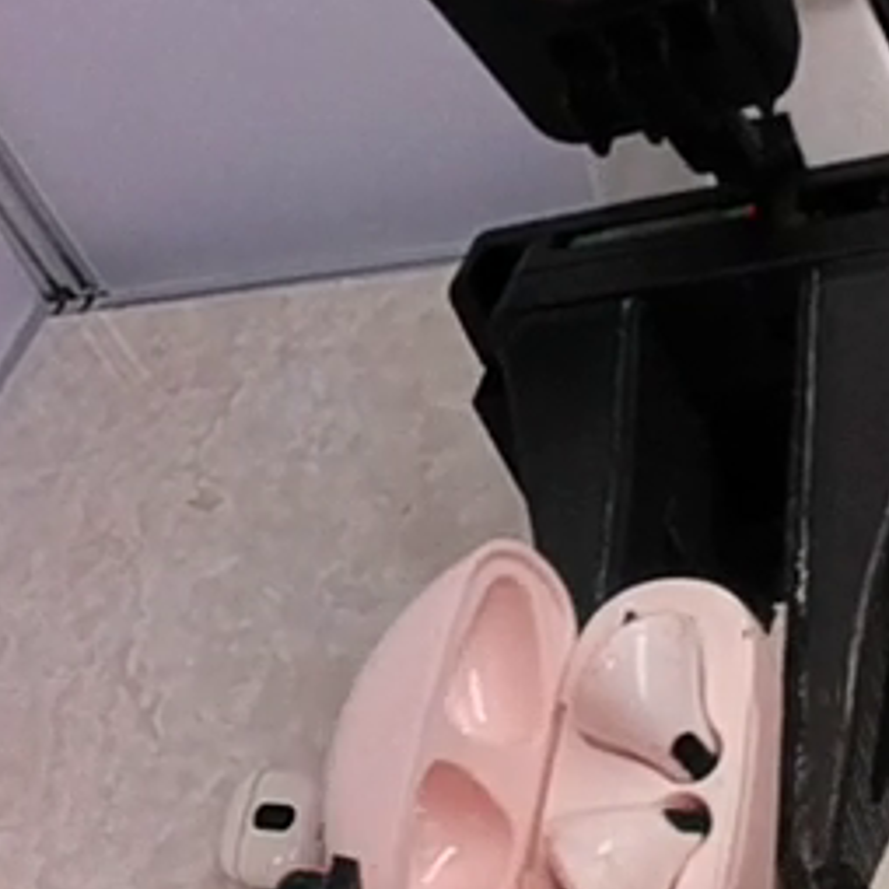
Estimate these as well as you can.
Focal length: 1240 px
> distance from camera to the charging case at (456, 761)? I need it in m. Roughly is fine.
Roughly 0.11 meters.
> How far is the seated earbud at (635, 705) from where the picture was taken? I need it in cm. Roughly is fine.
Roughly 12 centimeters.
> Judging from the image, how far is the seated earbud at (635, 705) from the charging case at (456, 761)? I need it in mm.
Roughly 18 millimeters.
